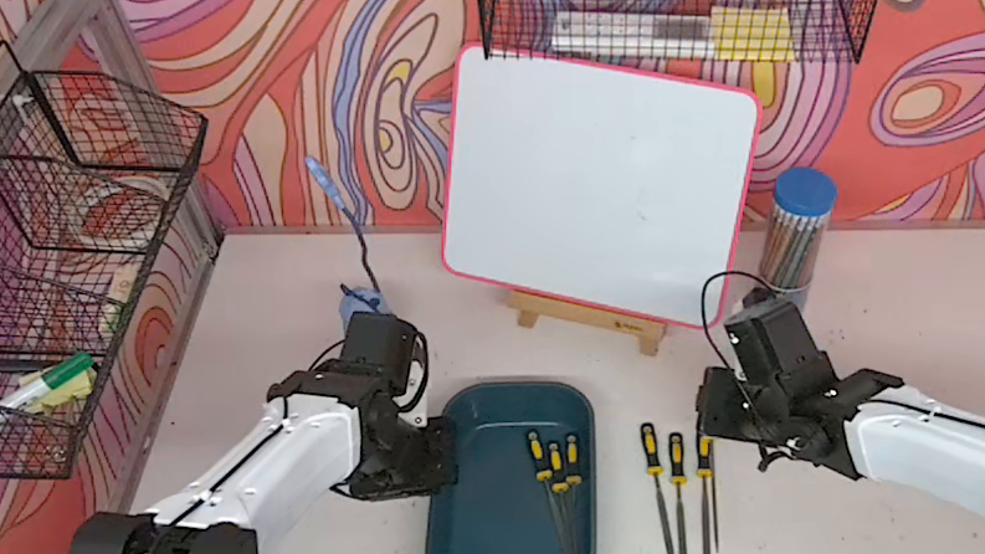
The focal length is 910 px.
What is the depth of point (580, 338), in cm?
108.4
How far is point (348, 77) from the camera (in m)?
1.09
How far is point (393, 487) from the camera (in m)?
0.81
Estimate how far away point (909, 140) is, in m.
1.16
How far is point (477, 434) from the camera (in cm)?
100.9
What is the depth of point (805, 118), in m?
1.14
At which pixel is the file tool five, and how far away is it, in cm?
(570, 442), 100.1 cm
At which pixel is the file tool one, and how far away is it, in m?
(656, 468), 0.990 m
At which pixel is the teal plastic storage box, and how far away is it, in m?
(498, 537), 0.922 m
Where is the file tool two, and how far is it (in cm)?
(677, 451), 99.8 cm
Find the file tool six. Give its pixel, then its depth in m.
(544, 473), 0.982 m
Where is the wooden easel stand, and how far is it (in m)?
(529, 308), 1.109 m
